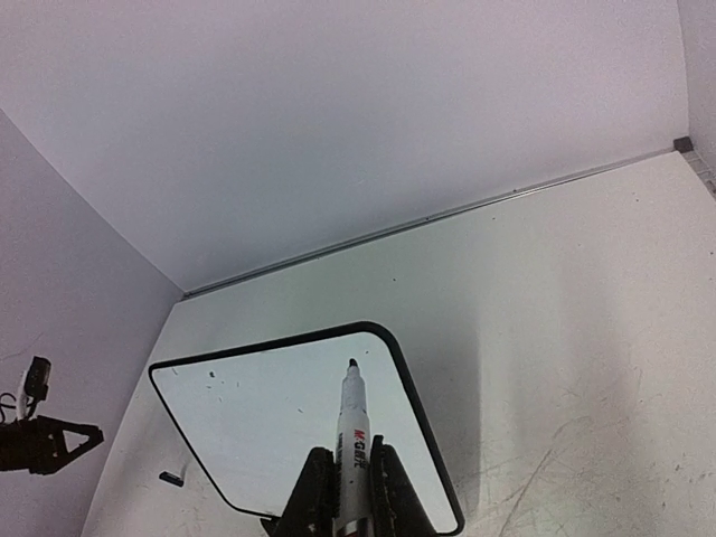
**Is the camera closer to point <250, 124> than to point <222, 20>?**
no

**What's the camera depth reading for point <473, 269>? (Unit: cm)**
48.8 centimeters

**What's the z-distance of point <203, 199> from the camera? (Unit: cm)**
70.7 centimeters

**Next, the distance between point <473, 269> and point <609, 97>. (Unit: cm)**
30.9 centimeters

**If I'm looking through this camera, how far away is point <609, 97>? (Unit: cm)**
40.3 centimeters

